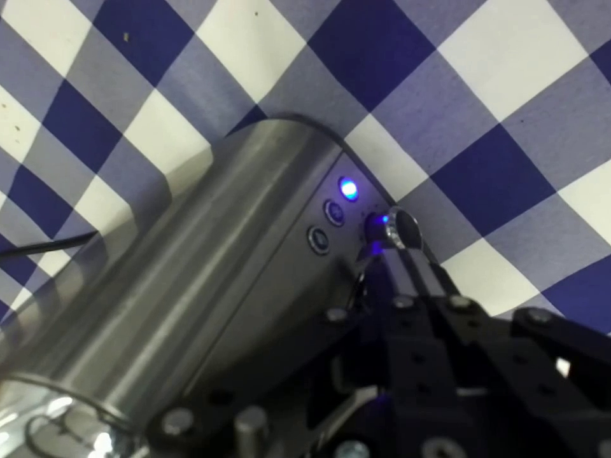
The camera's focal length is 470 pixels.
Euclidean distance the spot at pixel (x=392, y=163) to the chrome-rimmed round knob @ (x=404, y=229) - 53 mm
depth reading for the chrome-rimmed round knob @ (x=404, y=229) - 202 mm
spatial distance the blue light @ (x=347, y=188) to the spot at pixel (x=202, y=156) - 104 mm
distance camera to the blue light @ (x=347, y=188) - 210 mm
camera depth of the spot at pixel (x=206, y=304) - 140 mm
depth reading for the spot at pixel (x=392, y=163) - 242 mm
